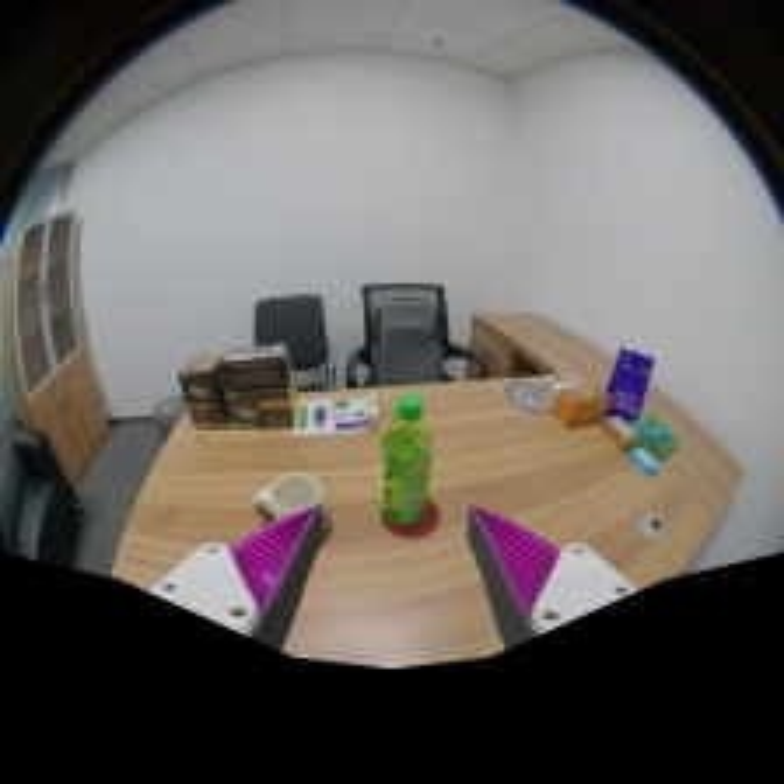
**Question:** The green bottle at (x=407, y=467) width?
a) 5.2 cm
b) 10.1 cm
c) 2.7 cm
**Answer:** a) 5.2 cm

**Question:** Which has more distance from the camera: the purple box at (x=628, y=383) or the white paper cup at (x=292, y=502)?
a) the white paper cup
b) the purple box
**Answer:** b) the purple box

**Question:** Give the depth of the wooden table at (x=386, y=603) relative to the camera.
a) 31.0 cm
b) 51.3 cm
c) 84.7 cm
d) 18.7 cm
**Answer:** a) 31.0 cm

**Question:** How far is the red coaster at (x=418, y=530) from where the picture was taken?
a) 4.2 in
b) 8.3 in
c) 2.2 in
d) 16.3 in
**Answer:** d) 16.3 in

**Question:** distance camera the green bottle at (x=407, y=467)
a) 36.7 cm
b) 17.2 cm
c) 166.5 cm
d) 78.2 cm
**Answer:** a) 36.7 cm

